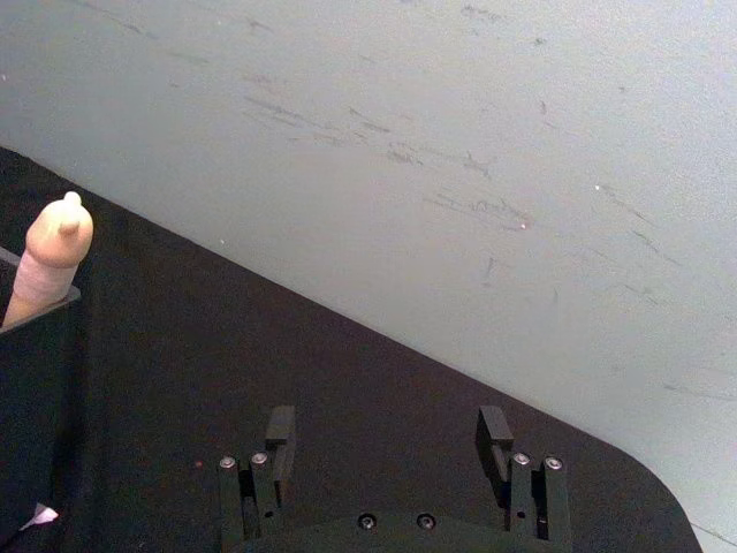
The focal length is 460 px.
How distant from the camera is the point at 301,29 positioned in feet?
1.230

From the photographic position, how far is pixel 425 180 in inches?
15.36

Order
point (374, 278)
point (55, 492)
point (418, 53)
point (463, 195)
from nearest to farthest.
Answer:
point (55, 492) < point (418, 53) < point (463, 195) < point (374, 278)

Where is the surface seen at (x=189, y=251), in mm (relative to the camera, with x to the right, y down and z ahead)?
(-175, -25, 448)

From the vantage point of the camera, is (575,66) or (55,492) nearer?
(55,492)

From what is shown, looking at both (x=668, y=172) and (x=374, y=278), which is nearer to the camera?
(x=668, y=172)

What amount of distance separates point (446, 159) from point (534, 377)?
0.723 feet

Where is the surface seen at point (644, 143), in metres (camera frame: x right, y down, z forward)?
(0.207, -0.099, 0.334)

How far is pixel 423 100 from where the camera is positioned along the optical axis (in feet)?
1.206

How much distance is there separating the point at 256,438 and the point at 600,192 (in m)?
0.313

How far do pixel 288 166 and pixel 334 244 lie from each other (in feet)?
0.277

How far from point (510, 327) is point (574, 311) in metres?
0.056

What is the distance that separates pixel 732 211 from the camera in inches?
13.16

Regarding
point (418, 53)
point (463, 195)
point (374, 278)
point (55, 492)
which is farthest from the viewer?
point (374, 278)

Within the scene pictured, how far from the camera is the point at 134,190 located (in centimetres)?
47.9

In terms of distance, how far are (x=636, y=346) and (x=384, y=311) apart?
0.740ft

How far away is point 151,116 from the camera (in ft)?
1.454

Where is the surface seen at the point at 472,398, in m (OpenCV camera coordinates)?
(0.096, 0.109, 0.407)

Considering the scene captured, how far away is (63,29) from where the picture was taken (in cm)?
43.6

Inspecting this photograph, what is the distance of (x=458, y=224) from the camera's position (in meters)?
0.396

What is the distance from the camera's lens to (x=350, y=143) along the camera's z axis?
1.302ft

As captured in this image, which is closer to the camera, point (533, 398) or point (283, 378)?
point (283, 378)

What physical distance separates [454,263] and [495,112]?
0.131 meters
